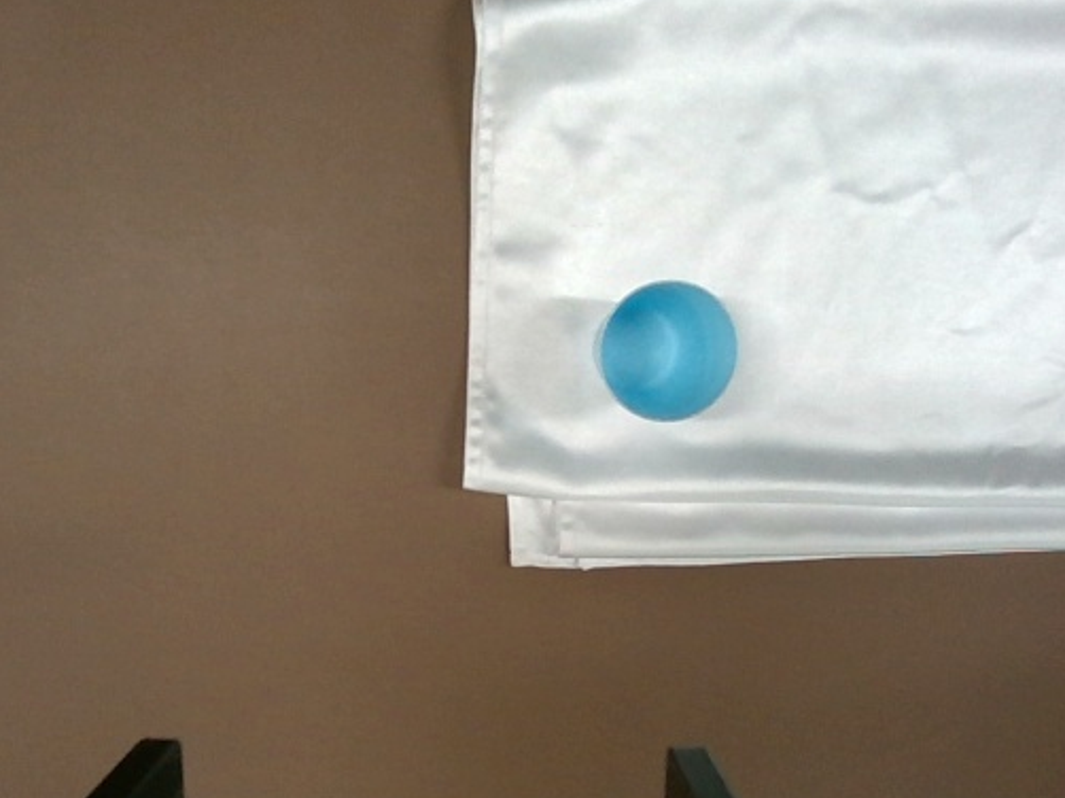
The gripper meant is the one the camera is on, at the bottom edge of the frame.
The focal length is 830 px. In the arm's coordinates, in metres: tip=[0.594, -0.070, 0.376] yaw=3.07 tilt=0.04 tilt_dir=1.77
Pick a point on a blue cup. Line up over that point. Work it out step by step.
Blue cup: pixel (667, 342)
Where the gripper would land: (456, 496)
Gap right in the picture ≈ 0.115 m
Gap up in the picture ≈ 0.094 m
Picture right, in the arm's axes = (cos(yaw), sin(yaw)) = (cos(3.07), sin(3.07)) = (-0.997, 0.072)
Picture up, in the arm's axes = (-sin(yaw), cos(yaw)) = (-0.072, -0.997)
Move = gap right × picture right + gap up × picture up = 0.115 × (-0.997, 0.072) + 0.094 × (-0.072, -0.997) = (-0.121, -0.085) m
New position = tip + move = (0.594, -0.070) + (-0.121, -0.085) = (0.473, -0.155) m
Distance to move = √((-0.121)² + (-0.085)²) = 0.148 m
Lined up before moving (within 0.02 m)? 0.148 ≥ 0.02, so no
